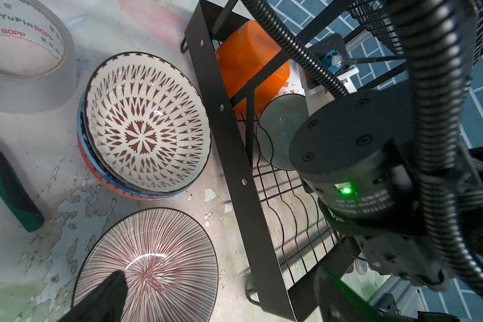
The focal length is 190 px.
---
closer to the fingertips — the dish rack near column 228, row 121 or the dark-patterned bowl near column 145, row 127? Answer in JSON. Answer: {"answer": "dark-patterned bowl"}
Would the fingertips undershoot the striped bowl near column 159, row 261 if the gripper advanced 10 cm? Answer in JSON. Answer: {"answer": false}
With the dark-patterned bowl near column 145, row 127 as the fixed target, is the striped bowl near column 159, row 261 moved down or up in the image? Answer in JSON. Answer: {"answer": "up"}
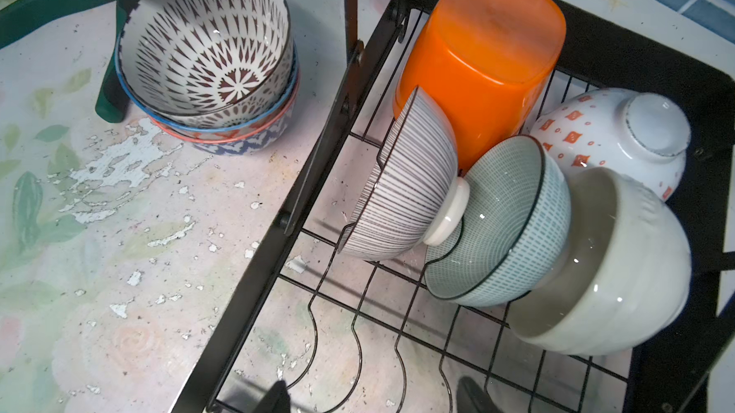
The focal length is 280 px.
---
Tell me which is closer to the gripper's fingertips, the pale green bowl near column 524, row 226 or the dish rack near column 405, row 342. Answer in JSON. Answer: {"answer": "pale green bowl"}
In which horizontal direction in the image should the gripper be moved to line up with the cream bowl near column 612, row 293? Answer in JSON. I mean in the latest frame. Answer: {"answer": "right"}
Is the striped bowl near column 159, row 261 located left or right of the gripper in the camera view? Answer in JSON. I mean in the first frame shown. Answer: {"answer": "left"}
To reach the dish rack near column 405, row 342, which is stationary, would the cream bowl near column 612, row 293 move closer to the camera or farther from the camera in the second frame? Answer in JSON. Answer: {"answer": "farther"}
